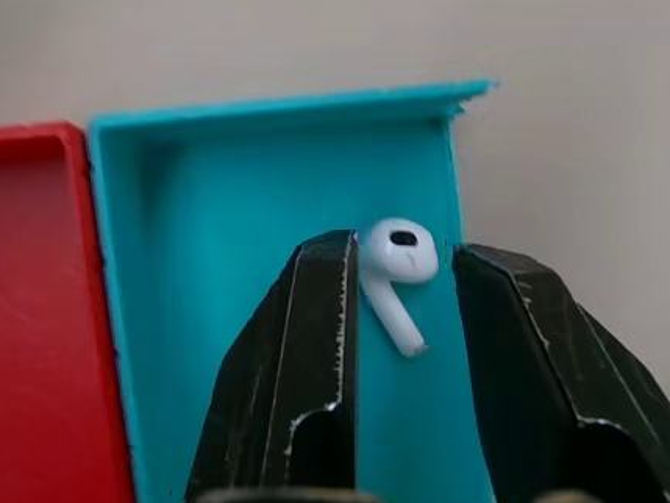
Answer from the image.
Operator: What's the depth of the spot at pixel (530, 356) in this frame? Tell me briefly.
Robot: 6.8 centimeters, roughly.
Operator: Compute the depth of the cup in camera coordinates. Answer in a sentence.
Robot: I'd need a view that shows the cup, and this one doesn't.
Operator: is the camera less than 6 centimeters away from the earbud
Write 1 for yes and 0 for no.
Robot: 0
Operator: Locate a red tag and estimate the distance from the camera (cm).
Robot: The camera can't see the red tag from here.
